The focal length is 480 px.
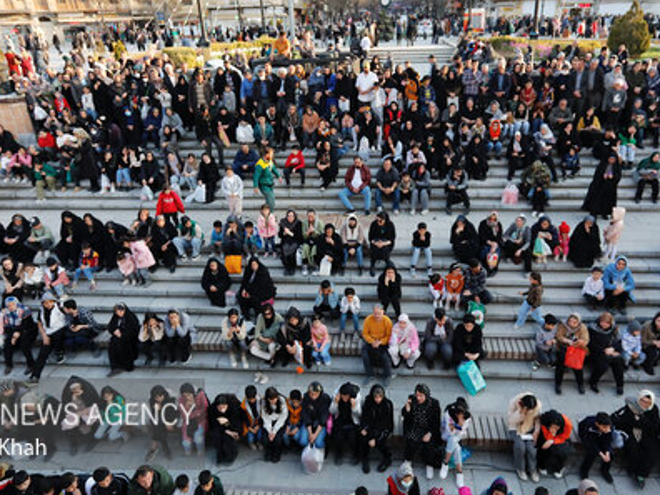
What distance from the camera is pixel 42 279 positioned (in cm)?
949

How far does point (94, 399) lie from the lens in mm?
7128

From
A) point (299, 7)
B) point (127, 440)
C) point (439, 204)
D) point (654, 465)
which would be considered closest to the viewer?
point (654, 465)

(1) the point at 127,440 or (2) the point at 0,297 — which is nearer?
(1) the point at 127,440

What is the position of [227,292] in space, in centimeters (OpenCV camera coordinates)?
(-194, 84, 934)

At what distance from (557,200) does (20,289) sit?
11.5 meters

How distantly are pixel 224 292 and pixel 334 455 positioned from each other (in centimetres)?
365

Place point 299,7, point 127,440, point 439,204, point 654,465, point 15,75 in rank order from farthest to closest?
point 299,7 → point 15,75 → point 439,204 → point 127,440 → point 654,465

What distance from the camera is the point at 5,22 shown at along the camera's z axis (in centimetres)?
4729

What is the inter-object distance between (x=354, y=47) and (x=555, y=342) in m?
17.4

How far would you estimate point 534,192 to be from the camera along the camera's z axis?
10.7 metres

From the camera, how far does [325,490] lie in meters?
6.39

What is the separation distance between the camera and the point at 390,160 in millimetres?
10868

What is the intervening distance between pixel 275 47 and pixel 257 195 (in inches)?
346

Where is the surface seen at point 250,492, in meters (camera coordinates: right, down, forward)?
(-0.99, 3.11, 6.36)

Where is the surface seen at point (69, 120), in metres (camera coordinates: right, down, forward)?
(-7.66, -3.77, 14.33)

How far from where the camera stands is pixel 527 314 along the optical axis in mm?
8125

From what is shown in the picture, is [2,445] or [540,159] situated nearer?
[2,445]

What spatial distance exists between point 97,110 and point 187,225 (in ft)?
22.1

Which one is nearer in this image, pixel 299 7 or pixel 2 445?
pixel 2 445

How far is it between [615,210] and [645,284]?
145cm

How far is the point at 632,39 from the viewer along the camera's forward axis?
19.4 metres

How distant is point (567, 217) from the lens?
34.7ft
